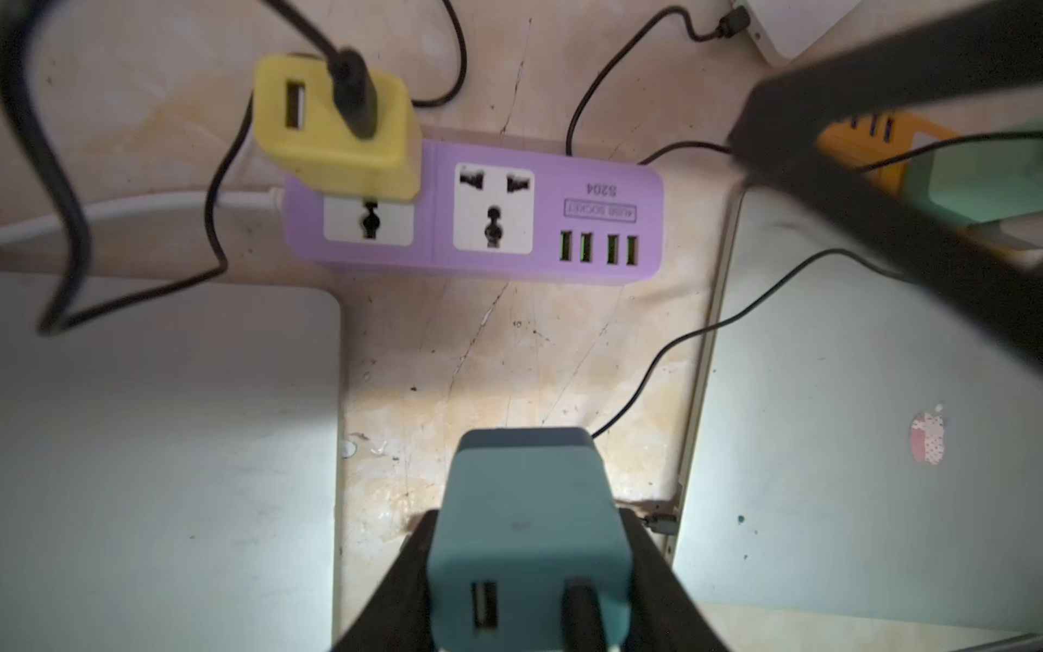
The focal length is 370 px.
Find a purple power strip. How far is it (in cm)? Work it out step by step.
Location: (584, 234)
Opposite edges: (284, 197), (662, 223)
Size in pixels = sqrt((662 - 284)**2 + (223 - 197)**2) = 379 px
Actual size ~ 15.7 cm
Depth = focal length * actual size / size in pixels = 370 * 15.7 / 379 = 15.3 cm
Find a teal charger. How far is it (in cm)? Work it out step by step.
Location: (563, 524)
Opposite edges: (432, 541), (625, 536)
Size in pixels = sqrt((625 - 432)**2 + (541 - 536)**2) = 193 px
Actual size ~ 4.2 cm
Depth = focal length * actual size / size in pixels = 370 * 4.2 / 193 = 8.1 cm
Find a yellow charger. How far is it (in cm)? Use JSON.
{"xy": [302, 134], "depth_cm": 9.9}
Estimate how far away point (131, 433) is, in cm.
14.7
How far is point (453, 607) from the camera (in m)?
0.07
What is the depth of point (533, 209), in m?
0.16
